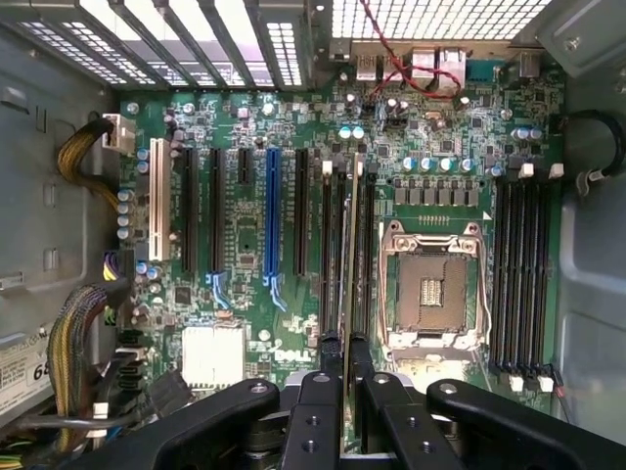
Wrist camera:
[request] The processor socket at [430, 294] is it farther from camera than point [34, 367]?
[reply] yes
[request] what's the real distance point [452, 22] to the processor socket at [430, 294]
[reply] approximately 175 mm
[request] How far is point [34, 367] from point [299, 81]?
[reply] approximately 240 mm
[request] What's the depth to point [370, 257]?
[reply] approximately 276 mm
[request] Now determine: point [480, 360] or point [452, 22], which is farther from the camera?
[reply] point [480, 360]
[request] How far does point [470, 250] sit from point [370, 257]?
[reply] approximately 72 mm
